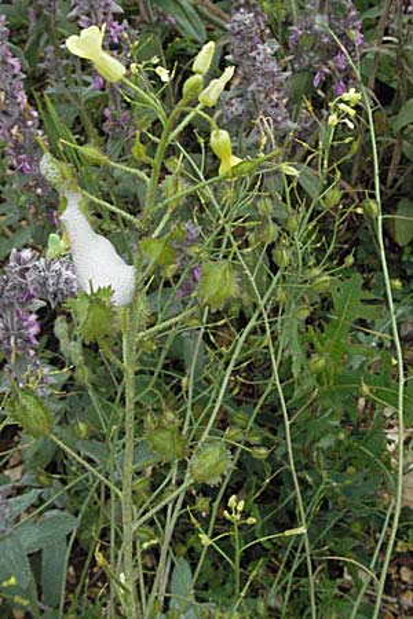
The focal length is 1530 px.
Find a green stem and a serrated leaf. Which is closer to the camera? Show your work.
Green stem: pixel (237, 560), depth ≈ 41.3 cm
Serrated leaf: pixel (347, 315), depth ≈ 48.3 cm
Depths: 41.3 < 48.3
Closer to the camera: green stem
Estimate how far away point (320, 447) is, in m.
0.51
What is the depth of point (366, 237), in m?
0.64
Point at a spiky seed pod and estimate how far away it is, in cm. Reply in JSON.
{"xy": [211, 462], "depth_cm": 35.2}
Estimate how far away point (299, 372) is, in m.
0.48
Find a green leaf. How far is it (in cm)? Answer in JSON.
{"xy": [54, 571], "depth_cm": 49.6}
